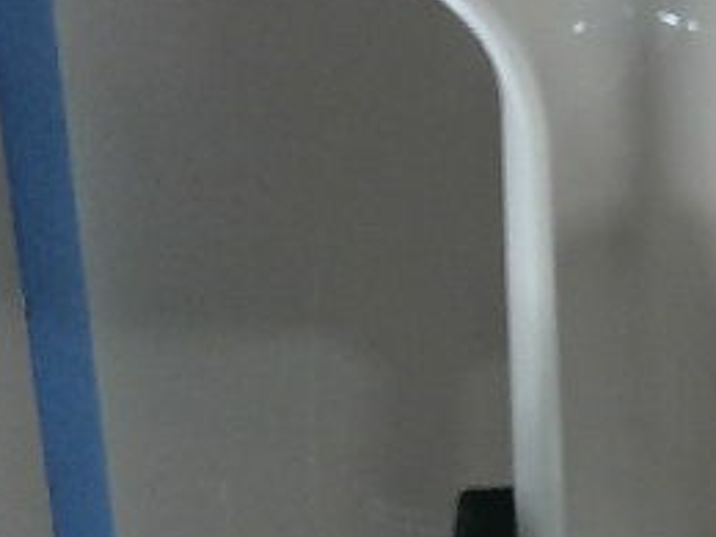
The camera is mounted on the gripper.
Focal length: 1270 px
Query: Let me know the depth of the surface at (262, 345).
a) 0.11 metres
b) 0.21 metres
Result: b
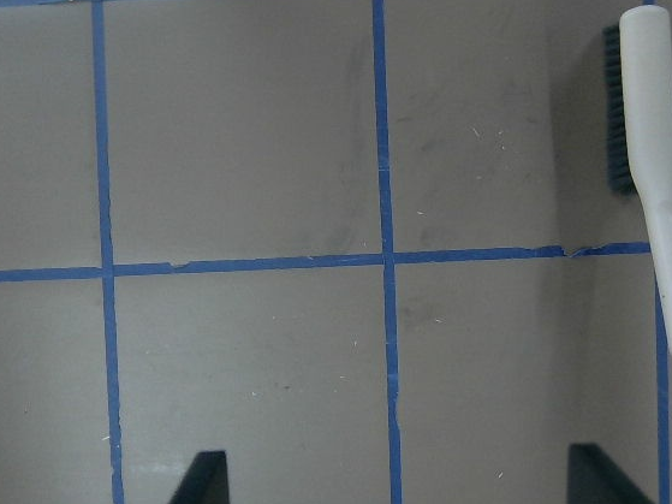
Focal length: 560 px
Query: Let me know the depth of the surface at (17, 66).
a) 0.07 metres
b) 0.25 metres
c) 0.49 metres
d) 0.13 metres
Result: c
